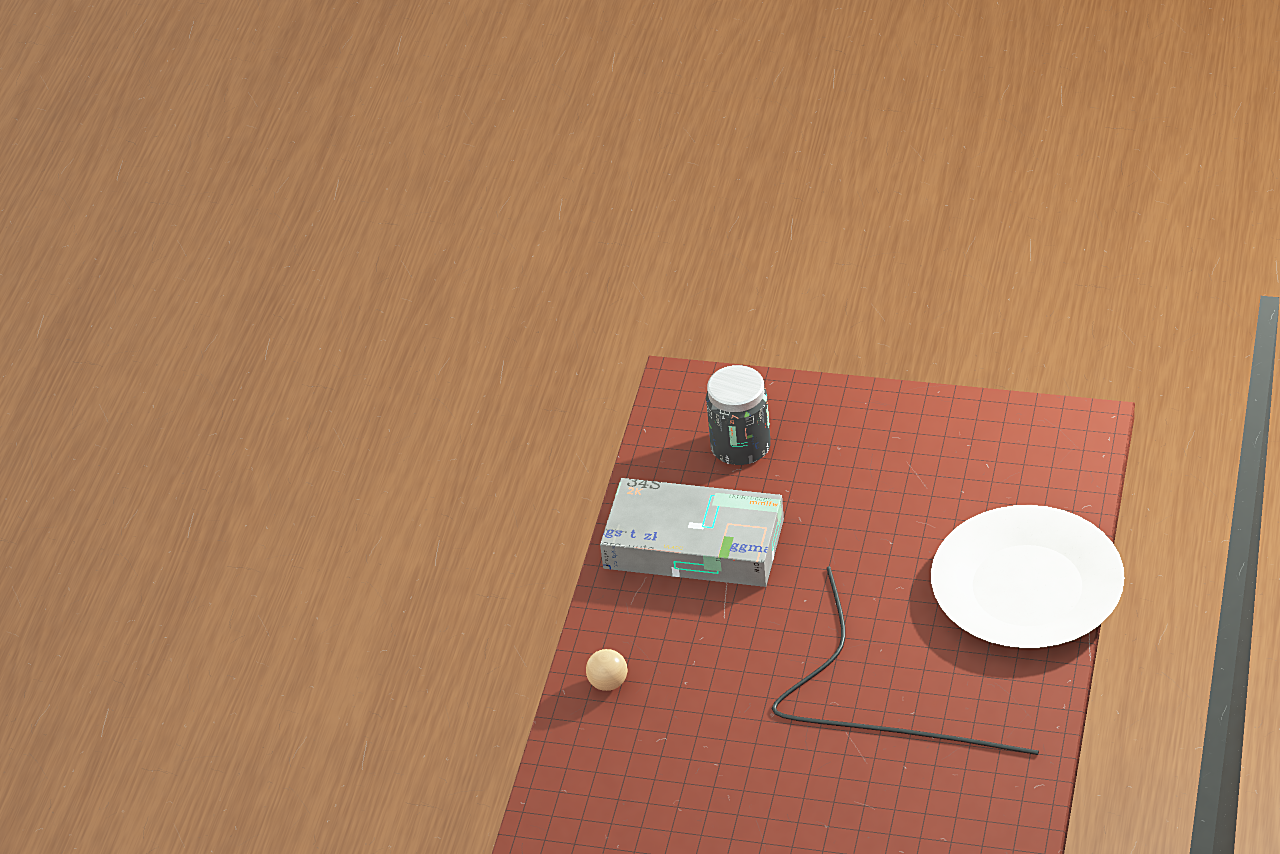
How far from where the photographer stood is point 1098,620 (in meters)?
3.248

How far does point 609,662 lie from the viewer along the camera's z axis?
3.234 m

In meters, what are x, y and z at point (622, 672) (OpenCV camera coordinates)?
(-0.018, 0.252, 3.240)

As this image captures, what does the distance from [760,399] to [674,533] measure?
0.598ft

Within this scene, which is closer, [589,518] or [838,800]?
[838,800]

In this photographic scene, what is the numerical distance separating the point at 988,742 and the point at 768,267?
74.59 inches

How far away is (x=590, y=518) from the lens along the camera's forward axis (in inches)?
181.76

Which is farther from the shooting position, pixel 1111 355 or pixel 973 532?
pixel 1111 355

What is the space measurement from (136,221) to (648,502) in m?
2.012

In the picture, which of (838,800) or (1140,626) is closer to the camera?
(838,800)

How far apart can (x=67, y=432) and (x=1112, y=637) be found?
162.5 cm

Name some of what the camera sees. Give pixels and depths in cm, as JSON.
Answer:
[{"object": "jar", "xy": [738, 415], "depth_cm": 341.5}]

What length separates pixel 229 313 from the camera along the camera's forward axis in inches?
196.72

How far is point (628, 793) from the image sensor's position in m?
3.165

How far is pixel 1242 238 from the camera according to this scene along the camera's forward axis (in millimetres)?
4924

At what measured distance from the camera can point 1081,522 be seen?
3.346 m

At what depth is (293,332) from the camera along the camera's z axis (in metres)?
4.953

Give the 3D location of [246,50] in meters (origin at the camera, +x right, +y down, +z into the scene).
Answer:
(-0.682, -0.653, 5.472)
